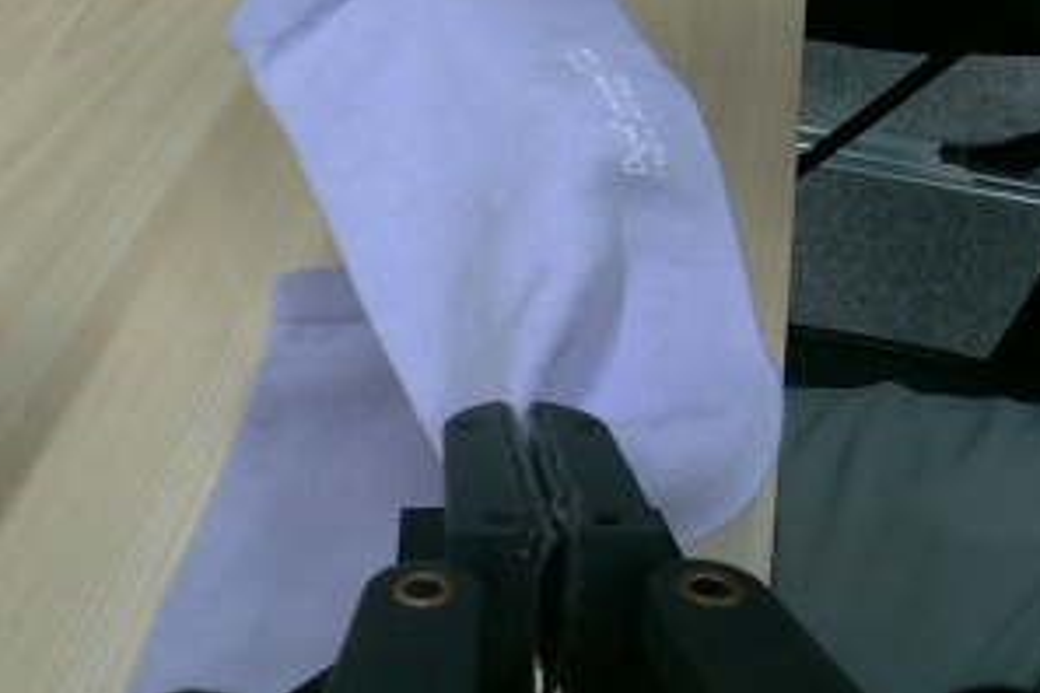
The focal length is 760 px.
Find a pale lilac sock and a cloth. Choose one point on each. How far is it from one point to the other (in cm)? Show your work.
Pale lilac sock: pixel (488, 113), depth ≈ 14.1 cm
Cloth: pixel (985, 519), depth ≈ 22.9 cm
Offset in the image plane ≈ 17.8 cm
Depth offset = 22.9 - 14.1 = 8.8 cm
Total distance = sqrt(offset in the image plane^2 + depth offset^2) = sqrt(17.8^2 + 8.8^2) = 19.9 cm
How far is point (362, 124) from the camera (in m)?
0.153
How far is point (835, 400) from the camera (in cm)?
25.7
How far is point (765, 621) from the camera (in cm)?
6.5
